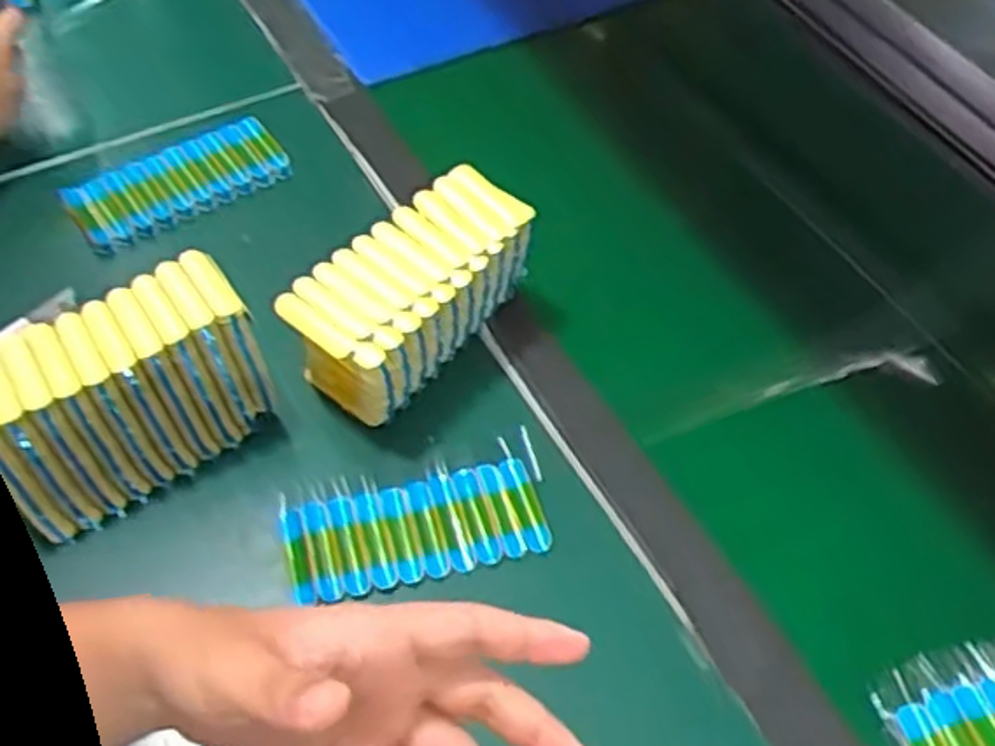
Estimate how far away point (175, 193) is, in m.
0.745
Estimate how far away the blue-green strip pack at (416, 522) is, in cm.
60.8
